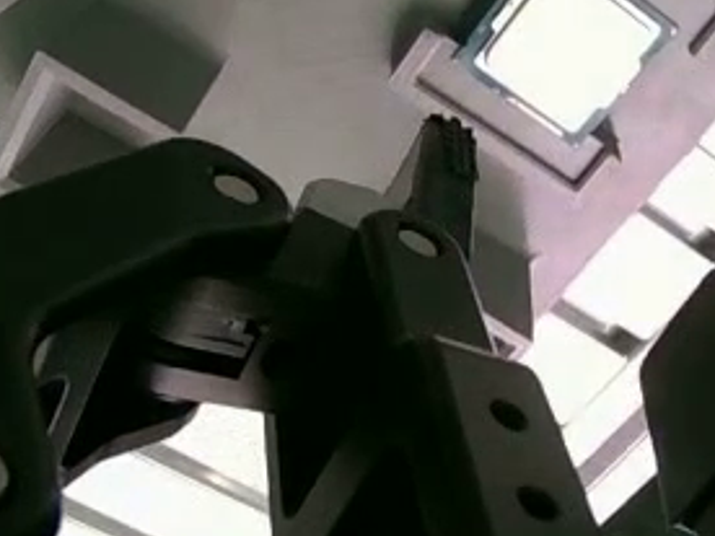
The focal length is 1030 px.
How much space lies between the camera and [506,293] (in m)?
0.256

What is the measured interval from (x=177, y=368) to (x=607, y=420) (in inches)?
9.07

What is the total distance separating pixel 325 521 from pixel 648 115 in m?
0.183

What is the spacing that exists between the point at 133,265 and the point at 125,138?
183mm

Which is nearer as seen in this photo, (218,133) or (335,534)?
(335,534)

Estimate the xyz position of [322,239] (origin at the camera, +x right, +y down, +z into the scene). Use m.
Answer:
(-0.004, -0.003, 0.118)

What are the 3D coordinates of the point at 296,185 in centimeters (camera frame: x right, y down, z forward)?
(-1.5, -2.1, 27.4)

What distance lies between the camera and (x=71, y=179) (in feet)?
0.337

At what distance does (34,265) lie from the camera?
0.090 meters

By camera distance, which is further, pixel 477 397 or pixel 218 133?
pixel 218 133

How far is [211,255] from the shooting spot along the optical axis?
0.104 meters

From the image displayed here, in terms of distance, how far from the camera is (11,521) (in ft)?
0.222

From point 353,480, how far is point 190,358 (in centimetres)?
2.4

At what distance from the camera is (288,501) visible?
0.356 feet

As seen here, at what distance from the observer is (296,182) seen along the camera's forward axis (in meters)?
0.274

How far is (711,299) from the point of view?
0.470ft

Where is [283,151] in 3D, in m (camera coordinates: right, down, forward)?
(-0.018, -0.030, 0.270)

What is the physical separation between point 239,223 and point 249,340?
0.57 inches

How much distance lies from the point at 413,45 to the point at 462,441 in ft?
0.554

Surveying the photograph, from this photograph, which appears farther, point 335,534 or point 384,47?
point 384,47

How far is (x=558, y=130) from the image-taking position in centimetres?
24.4
